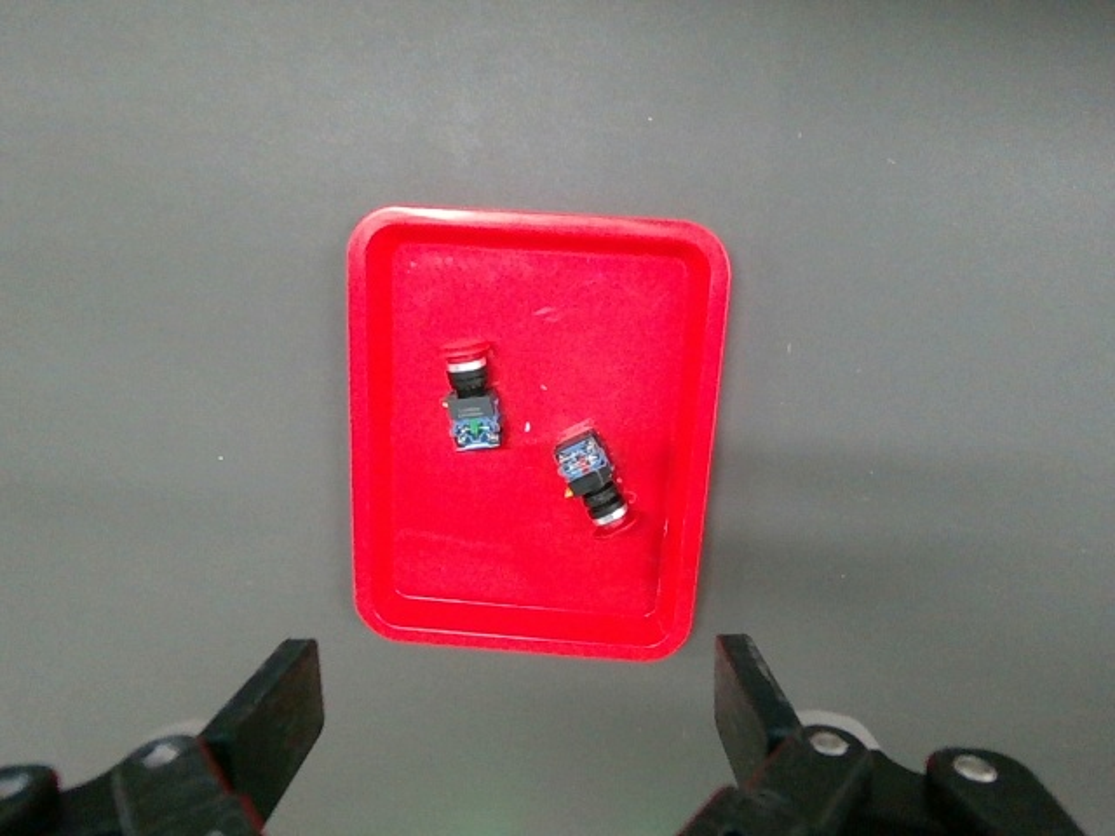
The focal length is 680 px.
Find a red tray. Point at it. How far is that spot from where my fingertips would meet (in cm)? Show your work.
Where the fingertips would meet: pixel (520, 680), depth ≈ 16.4 cm
Red tray: pixel (601, 312), depth ≈ 49.5 cm
Ahead = object depth − fingertip depth = 49.5 − 16.4 = 33.1 cm
Right of the fingertips ≈ 3.9 cm
Down from the fingertips ≈ -14.5 cm
Straight-line distance = √(ahead² + right² + down²) = √(33.1² + 3.9² + (-14.5)²) = 36.3 cm
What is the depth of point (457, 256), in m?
0.492
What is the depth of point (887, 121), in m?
0.455
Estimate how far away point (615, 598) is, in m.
0.545
